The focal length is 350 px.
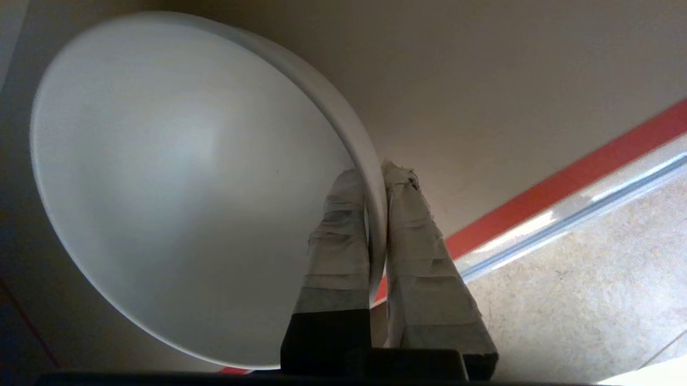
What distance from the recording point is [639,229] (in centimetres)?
50.4

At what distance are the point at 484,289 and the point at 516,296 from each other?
2.13 inches

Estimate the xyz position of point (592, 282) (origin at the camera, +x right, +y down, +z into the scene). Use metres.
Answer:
(0.396, 0.144, 0.548)

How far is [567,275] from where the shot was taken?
1.839ft

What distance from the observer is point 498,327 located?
631mm

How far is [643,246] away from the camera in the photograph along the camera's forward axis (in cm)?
50.8

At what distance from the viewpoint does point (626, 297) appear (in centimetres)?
53.5

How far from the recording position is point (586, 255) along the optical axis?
1.776ft

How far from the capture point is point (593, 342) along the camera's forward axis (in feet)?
1.872

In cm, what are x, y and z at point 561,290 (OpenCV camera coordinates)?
(35.8, 16.2, 57.0)

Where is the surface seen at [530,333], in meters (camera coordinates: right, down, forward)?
(0.328, 0.250, 0.611)

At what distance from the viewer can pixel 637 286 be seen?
0.525 meters

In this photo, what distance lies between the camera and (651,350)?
538mm
